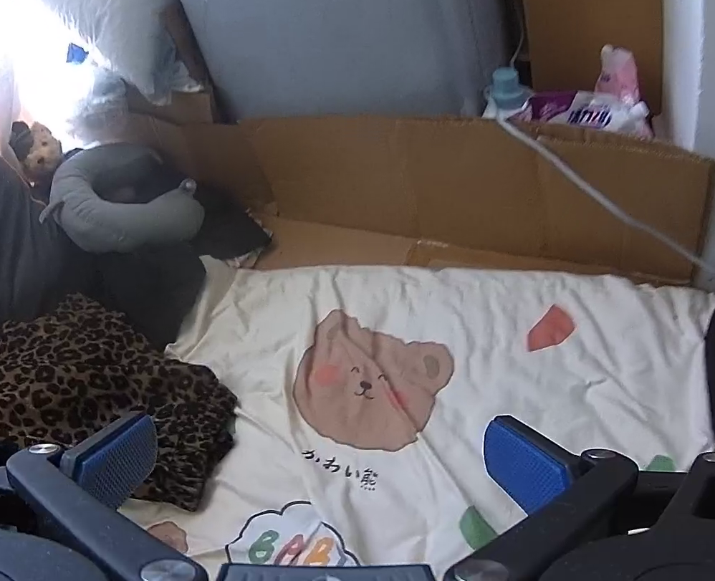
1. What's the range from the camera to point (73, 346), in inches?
Point (73, 346) sits about 27in away.
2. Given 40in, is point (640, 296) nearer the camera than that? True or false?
true
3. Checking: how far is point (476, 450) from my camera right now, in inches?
23in, roughly.
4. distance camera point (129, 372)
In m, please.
Close to 0.69m.
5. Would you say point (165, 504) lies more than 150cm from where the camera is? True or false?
false
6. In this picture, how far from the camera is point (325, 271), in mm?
It's roughly 854mm from the lens.
